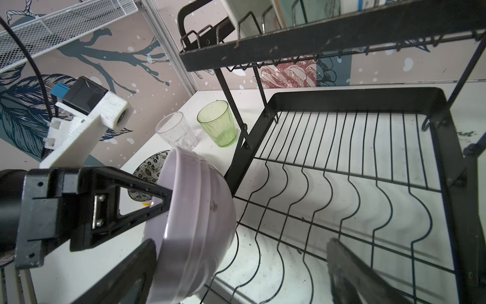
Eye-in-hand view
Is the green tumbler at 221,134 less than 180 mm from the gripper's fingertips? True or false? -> False
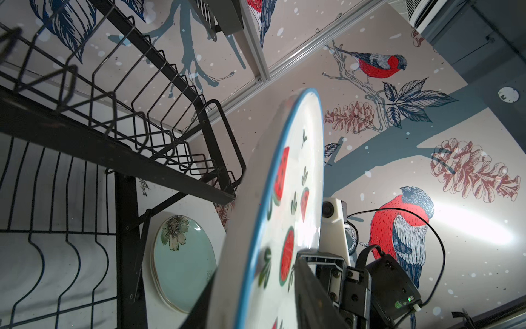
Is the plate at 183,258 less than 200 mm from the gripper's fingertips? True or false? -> False
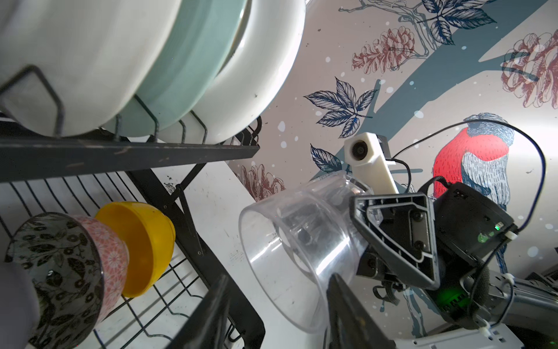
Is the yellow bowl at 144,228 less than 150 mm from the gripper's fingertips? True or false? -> False
